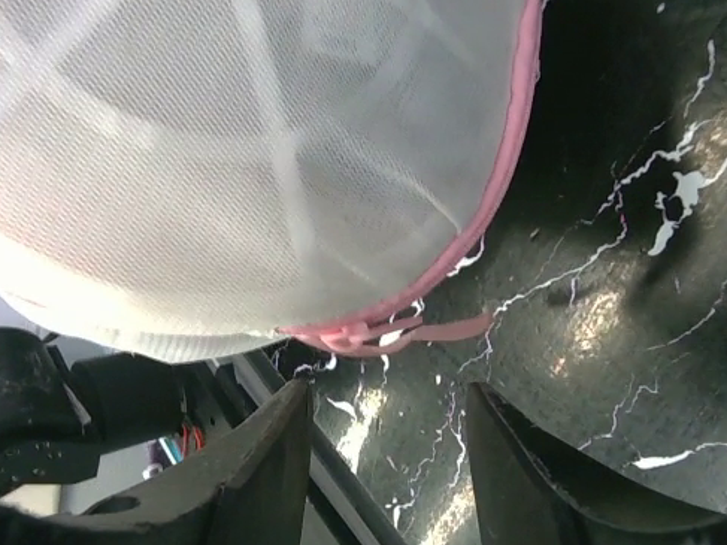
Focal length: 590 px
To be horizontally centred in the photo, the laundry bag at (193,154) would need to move right.
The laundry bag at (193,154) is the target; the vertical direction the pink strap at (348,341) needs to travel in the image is up.
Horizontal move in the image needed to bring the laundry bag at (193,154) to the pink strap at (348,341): right.
